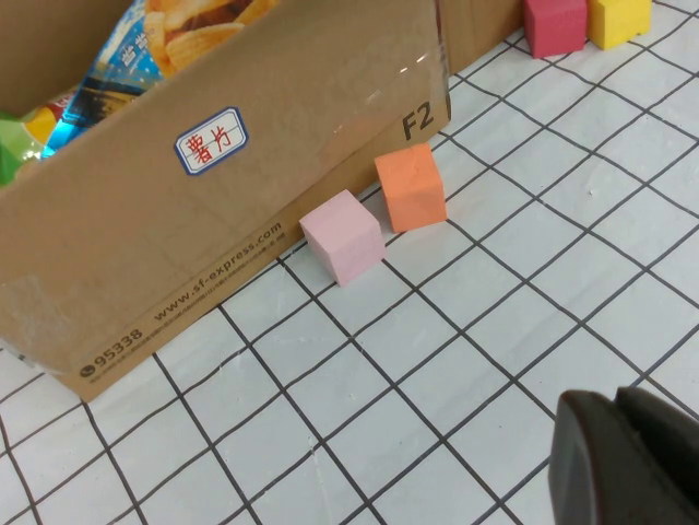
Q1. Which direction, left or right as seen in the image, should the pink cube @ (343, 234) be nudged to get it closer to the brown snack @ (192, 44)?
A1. left

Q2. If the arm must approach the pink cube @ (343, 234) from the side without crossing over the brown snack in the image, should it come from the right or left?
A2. right

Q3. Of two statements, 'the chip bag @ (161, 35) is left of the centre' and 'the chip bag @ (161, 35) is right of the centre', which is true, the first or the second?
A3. the first

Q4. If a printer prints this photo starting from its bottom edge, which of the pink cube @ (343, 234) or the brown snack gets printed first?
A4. the pink cube

